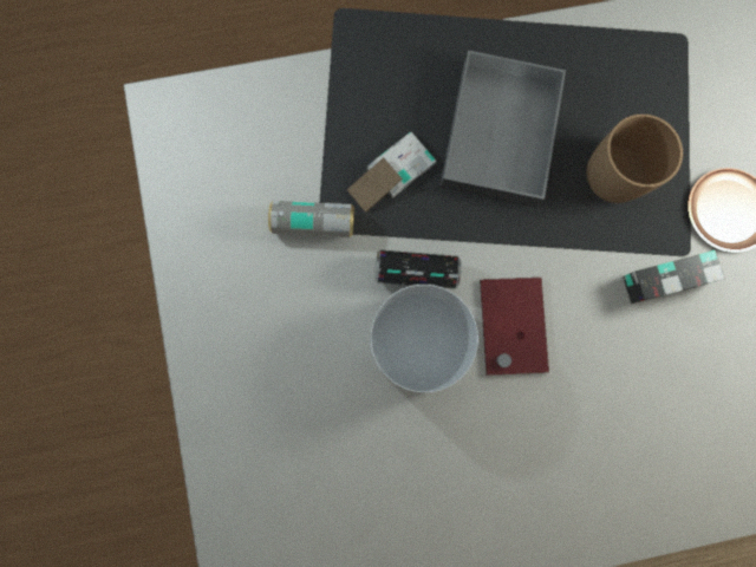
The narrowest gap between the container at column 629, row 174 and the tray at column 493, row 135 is 6.8 centimeters.
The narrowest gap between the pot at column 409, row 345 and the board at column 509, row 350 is 2.7 centimeters.
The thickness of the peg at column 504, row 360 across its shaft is 2.1 centimeters.
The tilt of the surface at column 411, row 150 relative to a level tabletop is 0°.
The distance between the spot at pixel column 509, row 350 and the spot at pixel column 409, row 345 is 16.2 centimeters.
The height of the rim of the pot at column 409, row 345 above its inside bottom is 9.0 centimeters.
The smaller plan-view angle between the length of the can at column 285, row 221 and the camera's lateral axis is 3°.
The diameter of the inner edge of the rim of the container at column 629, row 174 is 10.9 centimeters.
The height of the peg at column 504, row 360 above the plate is 1.0 centimeters.
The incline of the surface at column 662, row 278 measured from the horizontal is 0°.
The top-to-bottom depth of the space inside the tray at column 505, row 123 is 4.4 centimeters.
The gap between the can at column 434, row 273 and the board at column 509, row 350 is 3.9 centimeters.
